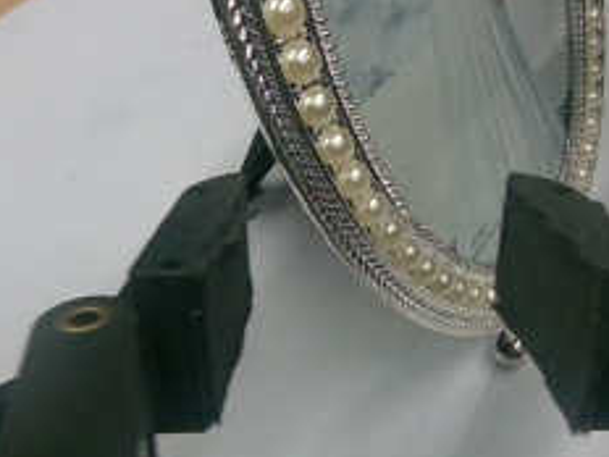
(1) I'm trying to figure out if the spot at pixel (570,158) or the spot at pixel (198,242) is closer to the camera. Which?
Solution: spot at pixel (198,242)
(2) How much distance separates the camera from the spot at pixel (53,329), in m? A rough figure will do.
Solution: 0.07
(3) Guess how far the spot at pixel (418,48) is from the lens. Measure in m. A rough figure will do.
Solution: 0.11
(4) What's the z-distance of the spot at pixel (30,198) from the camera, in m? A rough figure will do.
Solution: 0.25
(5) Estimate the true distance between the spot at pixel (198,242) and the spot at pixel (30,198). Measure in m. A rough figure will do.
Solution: 0.19
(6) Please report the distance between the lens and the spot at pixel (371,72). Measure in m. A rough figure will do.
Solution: 0.10
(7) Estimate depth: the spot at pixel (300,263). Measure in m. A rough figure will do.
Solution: 0.20
